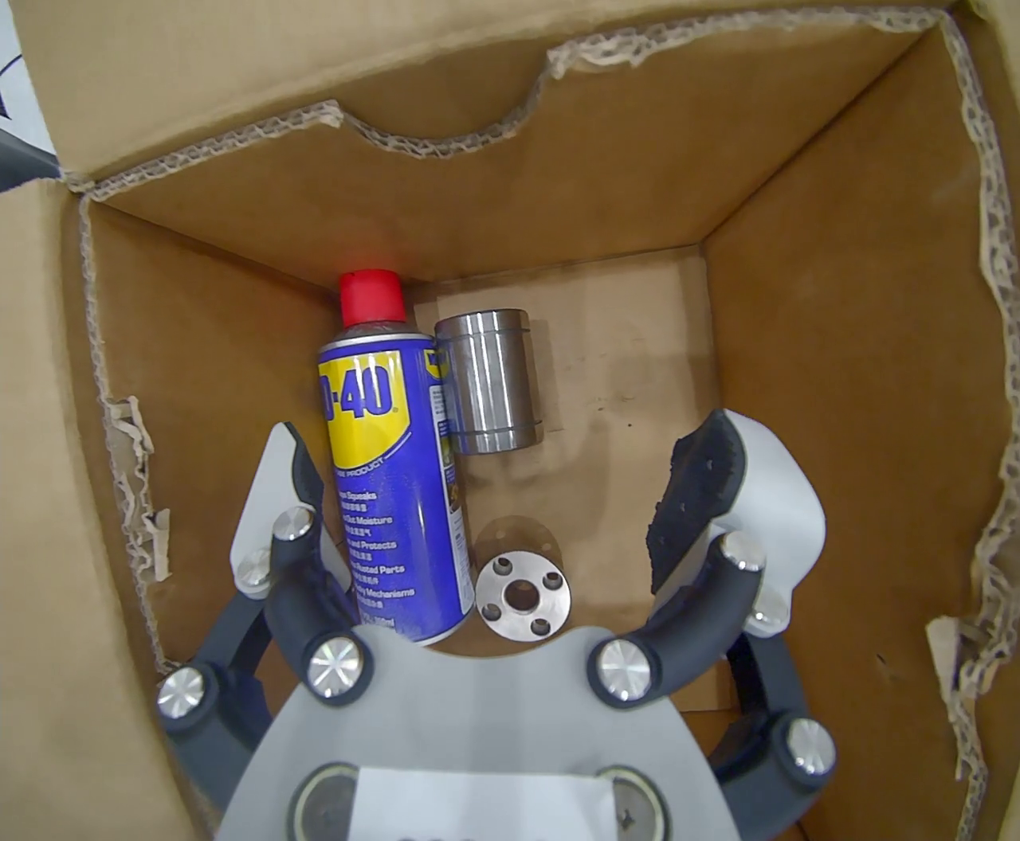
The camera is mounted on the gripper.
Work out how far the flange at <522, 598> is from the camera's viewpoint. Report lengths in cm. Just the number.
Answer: 23
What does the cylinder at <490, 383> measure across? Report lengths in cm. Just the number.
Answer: 5
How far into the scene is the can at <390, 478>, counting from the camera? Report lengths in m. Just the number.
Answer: 0.18
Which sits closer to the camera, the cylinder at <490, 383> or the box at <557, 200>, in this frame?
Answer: box
